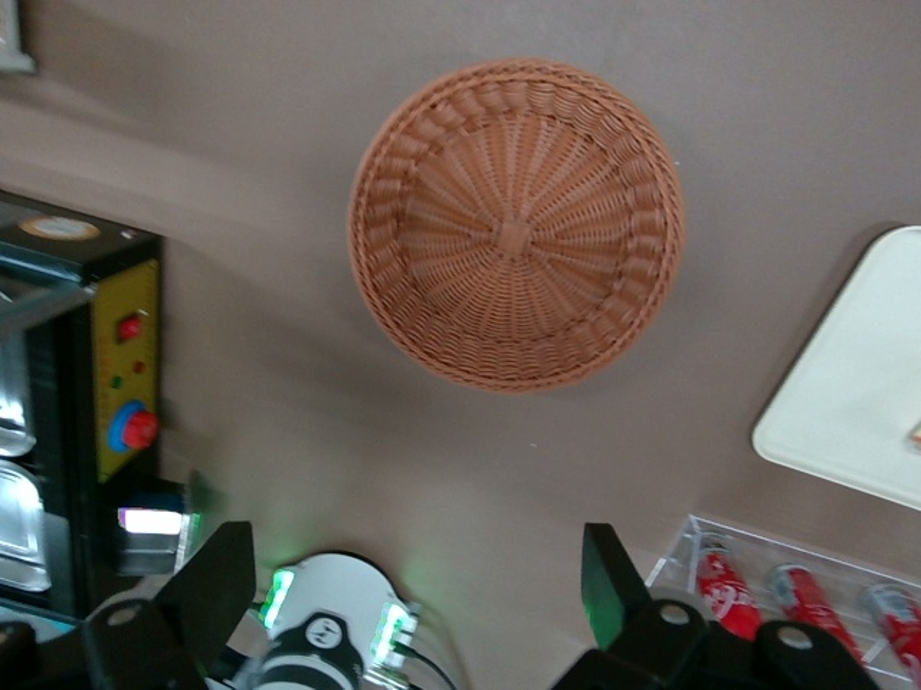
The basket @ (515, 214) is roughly 28.9 centimeters across.
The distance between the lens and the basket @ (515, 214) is 52.9 centimeters.
